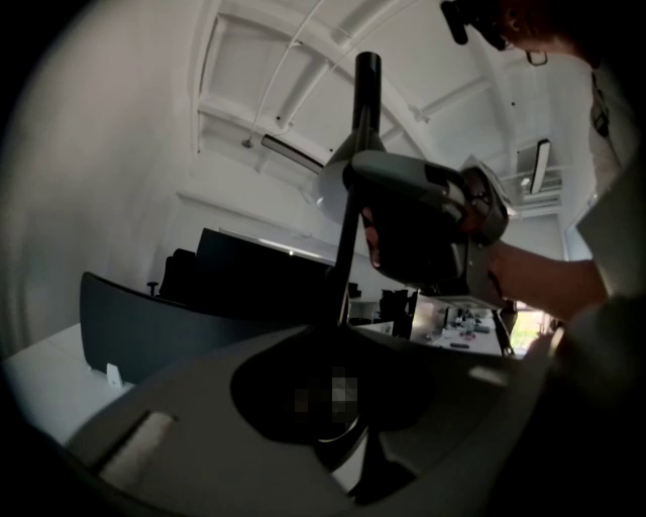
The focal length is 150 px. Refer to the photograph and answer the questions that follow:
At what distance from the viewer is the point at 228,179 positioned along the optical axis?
2.72 metres

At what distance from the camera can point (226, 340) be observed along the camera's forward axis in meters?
0.30

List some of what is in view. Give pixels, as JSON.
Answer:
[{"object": "thin stem", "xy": [354, 202]}]

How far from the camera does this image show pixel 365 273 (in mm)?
4983

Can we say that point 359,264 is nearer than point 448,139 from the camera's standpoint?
No

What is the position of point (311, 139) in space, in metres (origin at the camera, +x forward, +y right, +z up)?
(2.381, -0.240, 2.091)

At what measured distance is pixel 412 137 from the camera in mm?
1840

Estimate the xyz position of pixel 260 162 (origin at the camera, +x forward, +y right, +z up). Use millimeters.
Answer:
(2891, -1389, 2029)

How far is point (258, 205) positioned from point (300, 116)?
193.6cm

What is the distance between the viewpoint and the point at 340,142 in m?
2.40

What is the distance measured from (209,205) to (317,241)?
8.439 feet

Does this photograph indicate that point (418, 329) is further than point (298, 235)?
No

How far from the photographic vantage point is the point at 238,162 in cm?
286.1

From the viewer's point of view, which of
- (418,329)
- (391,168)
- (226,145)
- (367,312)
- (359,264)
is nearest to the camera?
(391,168)

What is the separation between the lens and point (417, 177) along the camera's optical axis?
0.334 feet

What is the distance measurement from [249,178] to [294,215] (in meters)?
1.34

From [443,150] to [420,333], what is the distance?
3.18 metres

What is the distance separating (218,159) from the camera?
2.58m
